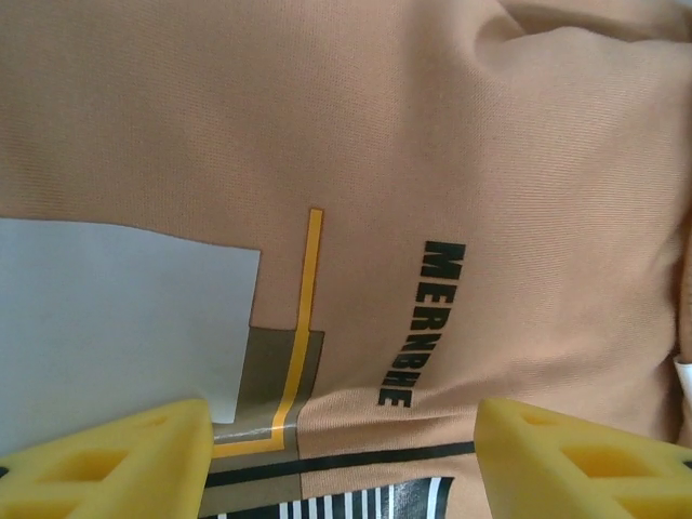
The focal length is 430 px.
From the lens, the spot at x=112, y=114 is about 3.0 in away.
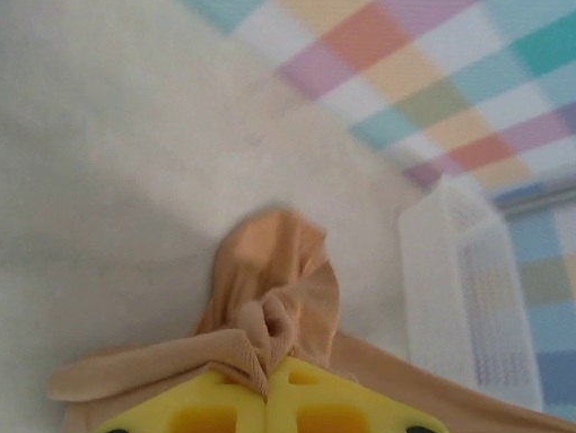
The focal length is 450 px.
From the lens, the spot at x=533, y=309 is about 34.4 in away.
